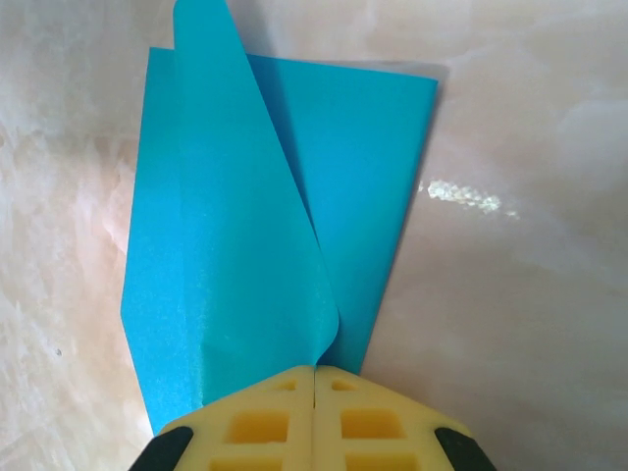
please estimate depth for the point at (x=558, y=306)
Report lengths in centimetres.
6.6 cm
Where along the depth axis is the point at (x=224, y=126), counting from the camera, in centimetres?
9.3 cm
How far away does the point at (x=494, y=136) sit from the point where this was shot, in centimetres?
6.9 cm
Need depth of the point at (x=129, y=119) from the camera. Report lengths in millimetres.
128 mm
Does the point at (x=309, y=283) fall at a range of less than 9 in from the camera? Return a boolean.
true
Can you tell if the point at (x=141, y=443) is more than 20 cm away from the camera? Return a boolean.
false
